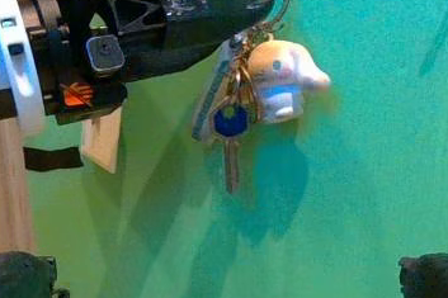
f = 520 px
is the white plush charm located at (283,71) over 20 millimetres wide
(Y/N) Y
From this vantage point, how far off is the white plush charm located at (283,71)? Around 9.6 inches
